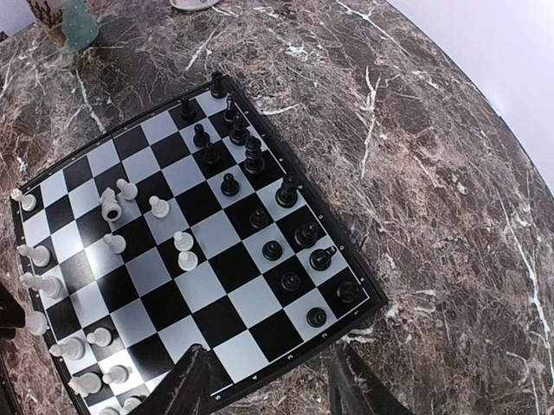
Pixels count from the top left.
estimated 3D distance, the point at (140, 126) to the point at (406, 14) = 48.8 centimetres
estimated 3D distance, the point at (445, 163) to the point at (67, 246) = 40.1 centimetres
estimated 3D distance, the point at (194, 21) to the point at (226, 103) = 19.4 centimetres
